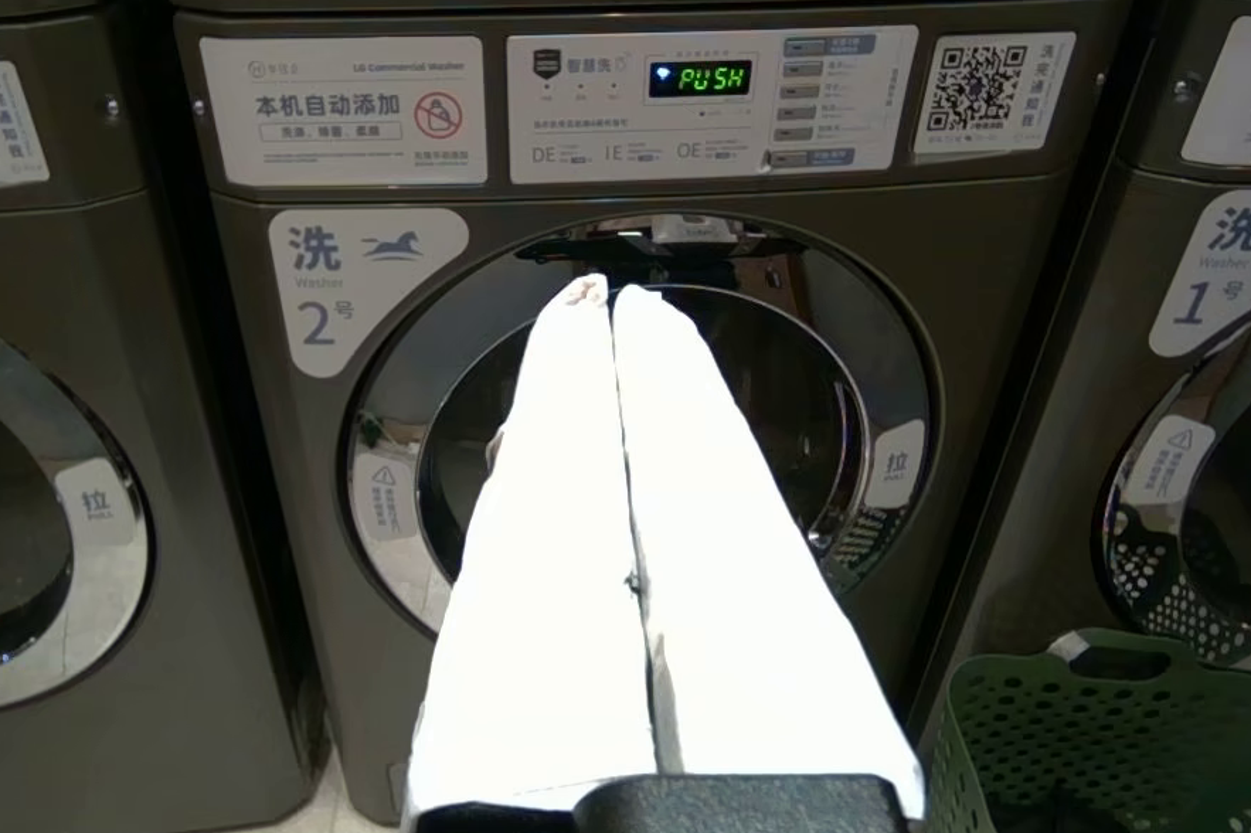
What width must the gripper clear to close on the washer label at (344, 109)? Tell me briefly.

Approximately 100 millimeters.

Does the washer label at (344, 109) or the green laundry basket at (1187, 751) sit farther from the camera? Answer in a sentence.

It would be the green laundry basket.

Measure the washer label at (344, 109) for me, longest side. Tell me briefly.

Maybe 188 millimeters.

Next, the distance between the green laundry basket at (1187, 751) and the washer label at (344, 109). Tell me briefly.

Best guess: 1132 millimeters.

